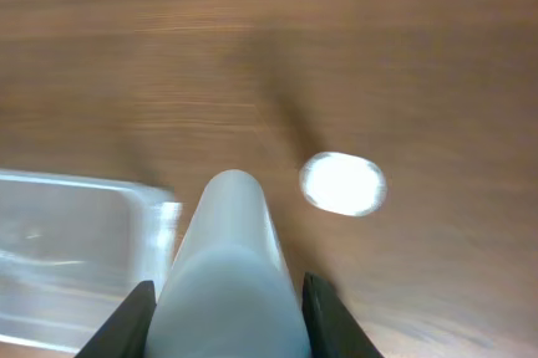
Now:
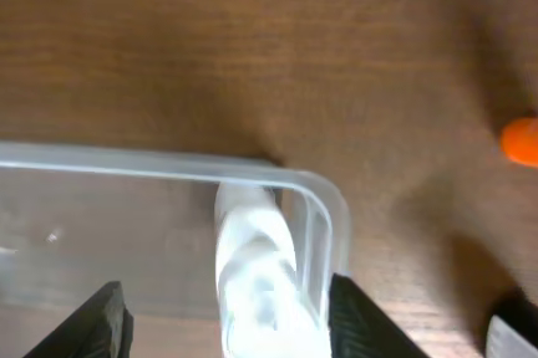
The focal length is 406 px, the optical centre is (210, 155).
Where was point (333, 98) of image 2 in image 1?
[200, 148]
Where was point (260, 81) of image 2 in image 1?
[157, 137]
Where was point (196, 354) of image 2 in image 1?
hidden
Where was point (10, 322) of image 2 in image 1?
[2, 290]
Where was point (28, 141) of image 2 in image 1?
[23, 172]
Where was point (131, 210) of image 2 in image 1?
[79, 217]
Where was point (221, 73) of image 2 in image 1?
[134, 133]
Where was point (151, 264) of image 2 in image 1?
[89, 253]
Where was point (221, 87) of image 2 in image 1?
[134, 141]
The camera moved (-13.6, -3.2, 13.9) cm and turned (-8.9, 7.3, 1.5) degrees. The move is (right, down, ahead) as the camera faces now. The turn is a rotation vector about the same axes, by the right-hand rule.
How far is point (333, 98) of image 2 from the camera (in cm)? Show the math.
Match in image 1: (200, 148)
Lens distortion: small
With the camera's turn undone = (200, 148) rotated by (8.9, -7.3, -1.5) degrees = (146, 85)
Shift in x = 146 − 333 = -187 px
Pixels from centre = 146 − 210 = -64 px
Depth = (focal length × move right − pixels from centre × move ahead) ÷ shift = (406 × (-13.6) − (-64) × 13.9) ÷ (-187) = (-5521.6 − (-889.6)) ÷ (-187) = -4632 ÷ (-187) = 24.8 cm
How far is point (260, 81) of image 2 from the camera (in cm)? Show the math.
Match in image 1: (157, 137)
Lens distortion: small
With the camera's turn undone = (157, 137) rotated by (8.9, -7.3, -1.5) degrees = (100, 74)
Shift in x = 100 − 260 = -160 px
Pixels from centre = 100 − 210 = -110 px
Depth = (focal length × move right − pixels from centre × move ahead) ÷ shift = (406 × (-13.6) − (-110) × 13.9) ÷ (-160) = (-5521.6 − (-1529)) ÷ (-160) = -3992.6 ÷ (-160) = 25.0 cm
